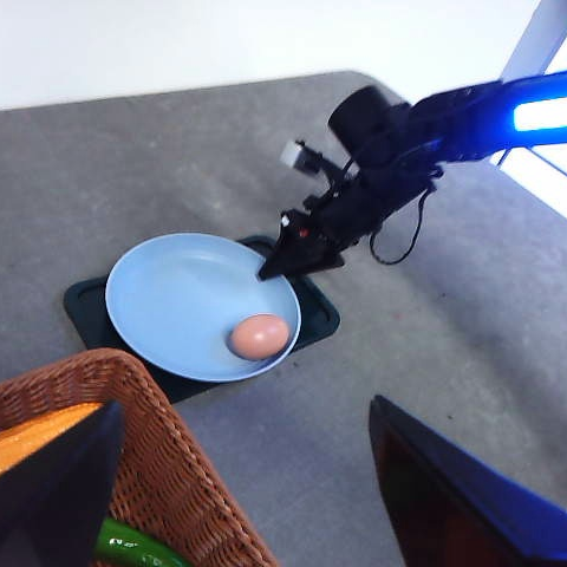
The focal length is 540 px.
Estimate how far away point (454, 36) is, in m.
1.287
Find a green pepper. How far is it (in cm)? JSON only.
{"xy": [122, 546], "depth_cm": 36.5}
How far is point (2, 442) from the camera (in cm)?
37.7
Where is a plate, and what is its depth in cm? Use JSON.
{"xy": [180, 289], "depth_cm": 59.4}
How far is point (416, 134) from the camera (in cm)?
46.1
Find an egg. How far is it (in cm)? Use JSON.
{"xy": [260, 336], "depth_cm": 53.4}
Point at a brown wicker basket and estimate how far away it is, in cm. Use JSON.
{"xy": [171, 495], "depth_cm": 40.9}
